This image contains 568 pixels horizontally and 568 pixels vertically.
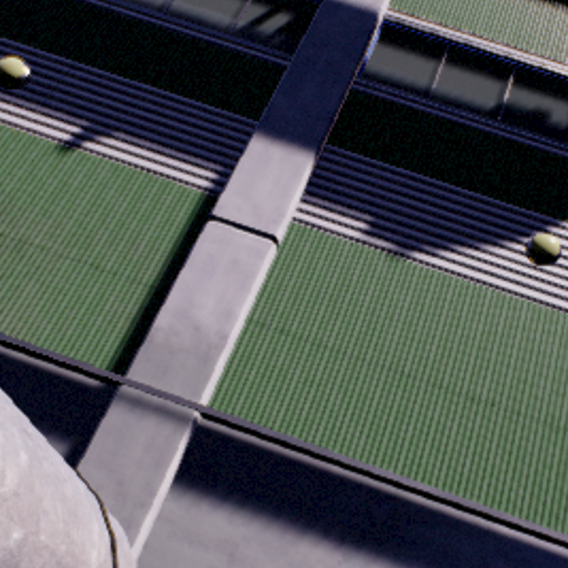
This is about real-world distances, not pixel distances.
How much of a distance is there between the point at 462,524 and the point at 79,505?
463cm

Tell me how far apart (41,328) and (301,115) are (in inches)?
183

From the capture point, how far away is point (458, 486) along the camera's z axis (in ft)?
24.9

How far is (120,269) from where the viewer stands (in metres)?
8.89

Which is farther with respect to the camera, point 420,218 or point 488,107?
point 488,107

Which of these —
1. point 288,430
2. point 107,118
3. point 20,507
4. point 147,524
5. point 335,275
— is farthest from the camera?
point 107,118

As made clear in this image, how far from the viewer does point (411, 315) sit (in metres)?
8.69

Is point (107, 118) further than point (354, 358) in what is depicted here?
Yes

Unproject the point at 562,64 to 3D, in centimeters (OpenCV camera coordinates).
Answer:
(467, -363, 1119)

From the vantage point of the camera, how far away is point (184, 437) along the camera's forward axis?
24.9 feet

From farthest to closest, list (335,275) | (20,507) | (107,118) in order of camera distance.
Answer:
(107,118) → (335,275) → (20,507)

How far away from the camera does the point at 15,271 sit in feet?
28.9

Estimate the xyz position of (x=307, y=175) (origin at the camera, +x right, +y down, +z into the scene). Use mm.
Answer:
(359, -1491, 9558)

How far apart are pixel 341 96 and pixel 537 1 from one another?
4.54 meters

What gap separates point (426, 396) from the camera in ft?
26.7

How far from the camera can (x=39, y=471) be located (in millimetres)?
3538

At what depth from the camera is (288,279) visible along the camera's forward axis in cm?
890

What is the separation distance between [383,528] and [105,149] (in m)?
6.33

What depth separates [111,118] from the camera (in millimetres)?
10159

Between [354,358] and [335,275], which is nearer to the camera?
[354,358]

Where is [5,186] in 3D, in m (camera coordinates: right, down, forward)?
(-3.68, -1.28, 9.47)

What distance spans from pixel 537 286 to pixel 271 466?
4327 mm

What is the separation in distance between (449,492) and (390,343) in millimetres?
1951
